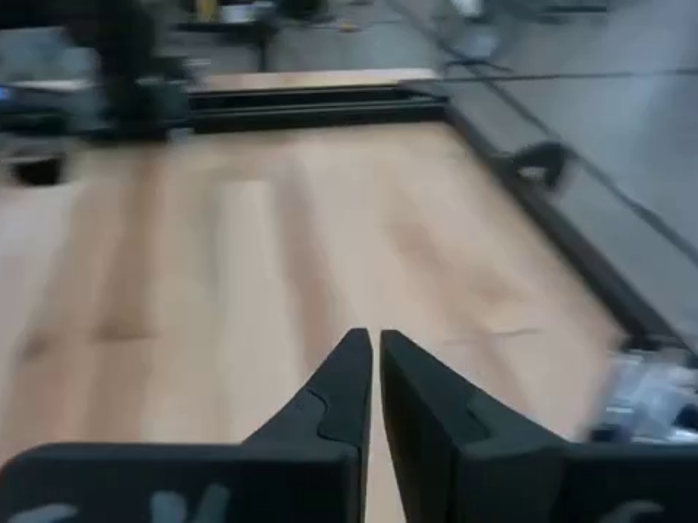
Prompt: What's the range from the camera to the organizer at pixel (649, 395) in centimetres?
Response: About 16.0 centimetres

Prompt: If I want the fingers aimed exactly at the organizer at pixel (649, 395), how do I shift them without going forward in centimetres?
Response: Right: 9.9 centimetres, then down: 4.3 centimetres

